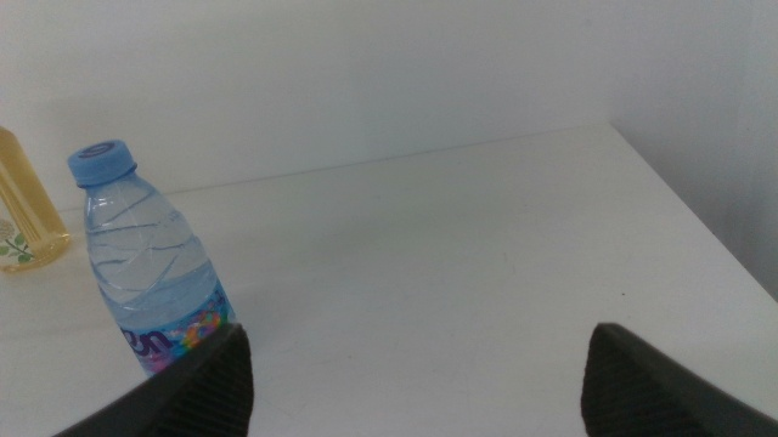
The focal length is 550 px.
How much more must the gripper move forward for its fingers to be level with the bottle near (x=152, y=267)?
(a) 4.5 in
(b) 7.4 in
Answer: (b) 7.4 in
What lateral offset separates the bottle near (x=152, y=267) from the gripper's fingertips?
(a) right: 5.7 in
(b) left: 5.7 in
Answer: (b) left: 5.7 in
